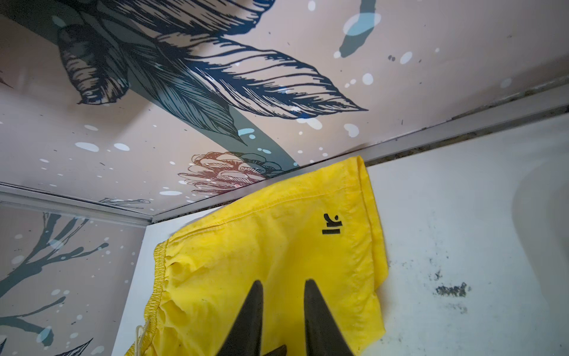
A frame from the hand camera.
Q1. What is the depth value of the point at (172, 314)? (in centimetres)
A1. Close to 41.3 centimetres.

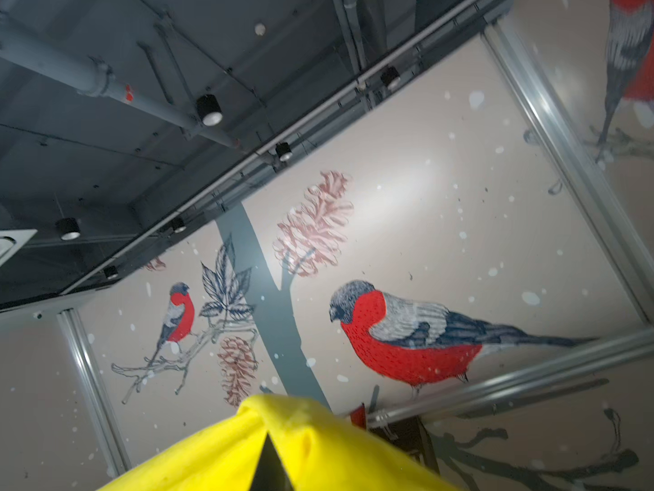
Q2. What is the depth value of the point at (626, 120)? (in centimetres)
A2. Close to 40.4 centimetres.

